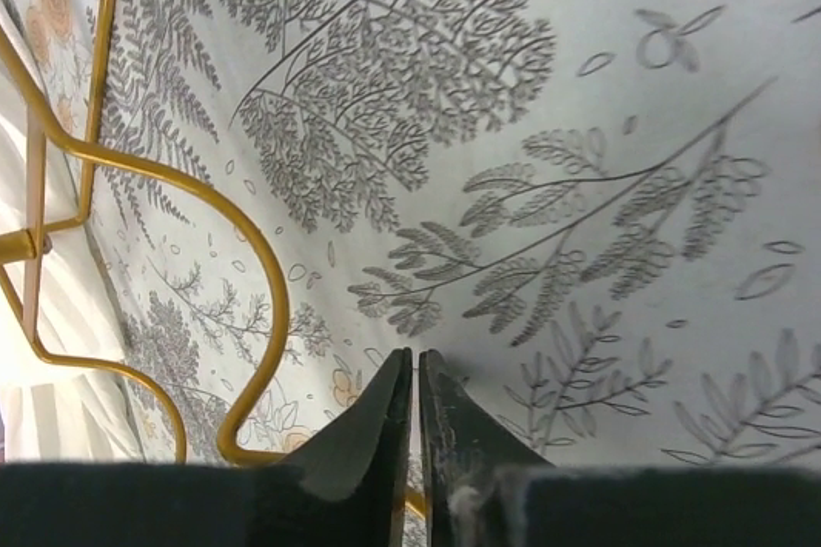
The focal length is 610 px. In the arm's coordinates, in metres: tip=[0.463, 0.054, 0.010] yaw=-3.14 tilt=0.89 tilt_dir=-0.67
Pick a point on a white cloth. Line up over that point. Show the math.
White cloth: at (63, 412)
Going straight down, the gripper lands at: (430, 353)
Error right in the picture ≈ -0.272 m
Error up in the picture ≈ -0.129 m
Picture right, in the arm's axes = (cos(yaw), sin(yaw)) = (cos(-3.14), sin(-3.14)) = (-1.000, -0.002)
Picture up, in the arm's axes = (-sin(yaw), cos(yaw)) = (0.002, -1.000)
Move = error right × picture right + error up × picture up = -0.272 × (-1.000, -0.002) + (-0.129) × (0.002, -1.000) = (0.272, 0.130) m
Target = tip + move = (0.463, 0.054) + (0.272, 0.130) = (0.735, 0.184) m
Length of the move = √(0.272² + 0.130²) = 0.301 m
Lined up to begin with (within 0.02 m)? 0.301 ≥ 0.02, so no
